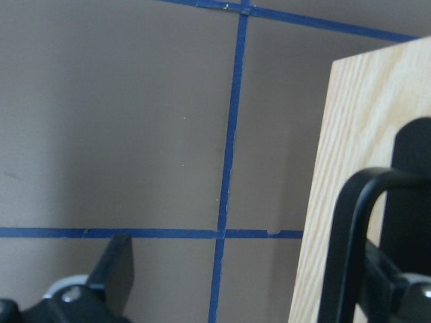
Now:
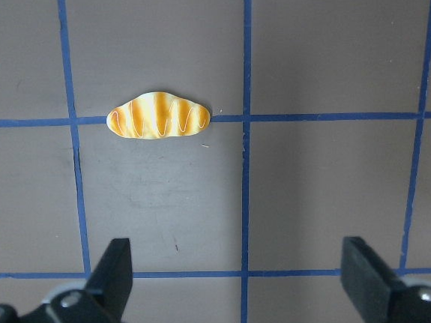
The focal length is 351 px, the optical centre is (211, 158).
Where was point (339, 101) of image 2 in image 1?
[112, 212]
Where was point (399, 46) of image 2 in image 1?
[192, 148]
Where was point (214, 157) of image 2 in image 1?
out of view
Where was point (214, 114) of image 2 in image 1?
out of view
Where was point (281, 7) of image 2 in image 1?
[27, 80]
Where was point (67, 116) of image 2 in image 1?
out of view
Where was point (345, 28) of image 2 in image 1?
[119, 119]
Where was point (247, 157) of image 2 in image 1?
out of view
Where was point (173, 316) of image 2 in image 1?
out of view
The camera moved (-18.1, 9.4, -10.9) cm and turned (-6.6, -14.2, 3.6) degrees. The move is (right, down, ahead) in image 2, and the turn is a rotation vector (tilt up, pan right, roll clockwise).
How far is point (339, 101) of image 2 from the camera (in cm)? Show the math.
Match in image 1: (112, 212)
Lens distortion: small
Corrected for the turn = (112, 212) rotated by (6.6, 14.2, -3.6) degrees = (204, 173)
Parallax in x = 204 - 339 = -135 px
Pixels from centre = 204 - 211 = -7 px
Depth = (focal length * move right - pixels from centre * move ahead) / parallax = (351 * (-18.1) - (-7) * (-10.9)) / (-135) = (-6353.1 - 76.3) / (-135) = -6429.4 / (-135) = 47.6 cm
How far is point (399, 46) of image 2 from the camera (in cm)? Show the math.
Match in image 1: (192, 148)
Lens distortion: small
Corrected for the turn = (192, 148) rotated by (6.6, 14.2, -3.6) degrees = (278, 105)
Parallax in x = 278 - 399 = -121 px
Pixels from centre = 278 - 211 = 67 px
Depth = (focal length * move right - pixels from centre * move ahead) / parallax = (351 * (-18.1) - 67 * (-10.9)) / (-121) = (-6353.1 - (-730.3)) / (-121) = -5622.8 / (-121) = 46.5 cm
